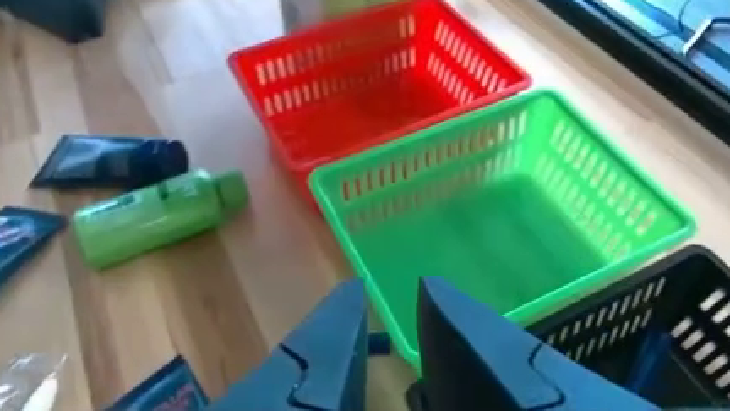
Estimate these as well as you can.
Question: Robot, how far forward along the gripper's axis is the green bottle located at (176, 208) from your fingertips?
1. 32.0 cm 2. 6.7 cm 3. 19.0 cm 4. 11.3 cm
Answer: 3. 19.0 cm

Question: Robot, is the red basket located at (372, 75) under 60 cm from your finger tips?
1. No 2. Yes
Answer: 2. Yes

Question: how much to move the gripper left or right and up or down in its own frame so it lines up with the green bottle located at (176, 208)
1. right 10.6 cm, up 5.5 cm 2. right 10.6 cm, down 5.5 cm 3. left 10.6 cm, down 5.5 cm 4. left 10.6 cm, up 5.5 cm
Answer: 3. left 10.6 cm, down 5.5 cm

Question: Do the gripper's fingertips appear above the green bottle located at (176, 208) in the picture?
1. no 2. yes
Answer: 1. no

